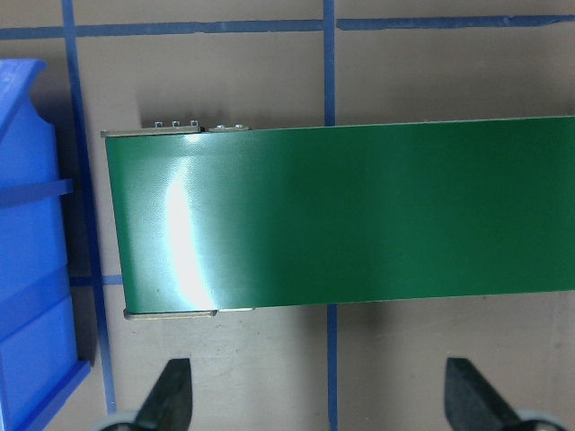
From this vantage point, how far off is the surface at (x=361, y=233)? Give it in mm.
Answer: 352 millimetres
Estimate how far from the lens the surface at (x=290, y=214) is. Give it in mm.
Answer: 348 millimetres
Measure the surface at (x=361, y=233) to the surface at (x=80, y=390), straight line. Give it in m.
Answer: 0.346 metres
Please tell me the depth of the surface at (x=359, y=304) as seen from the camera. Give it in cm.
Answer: 43.6 centimetres
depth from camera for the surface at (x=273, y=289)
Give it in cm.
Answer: 35.7 centimetres
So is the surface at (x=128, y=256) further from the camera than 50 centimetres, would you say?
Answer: No
